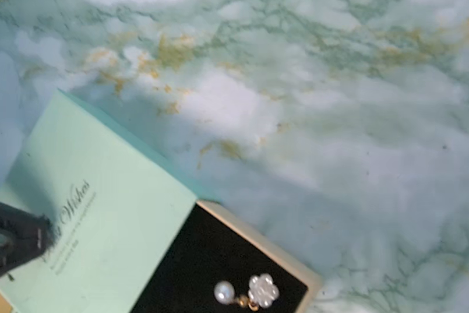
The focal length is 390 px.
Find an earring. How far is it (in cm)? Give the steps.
Position in the image: (261, 296)
Edges: (217, 299), (278, 289)
Apparent span = sqrt((278 - 217)^2 + (299 - 289)^2) = 62 px
Real span ≈ 2.4 cm
Distance from the camera = focal length * real span / apparent span = 390 * 2.4 / 62 = 15.1 cm
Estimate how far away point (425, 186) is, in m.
0.162
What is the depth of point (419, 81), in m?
0.167
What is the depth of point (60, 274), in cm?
17.1
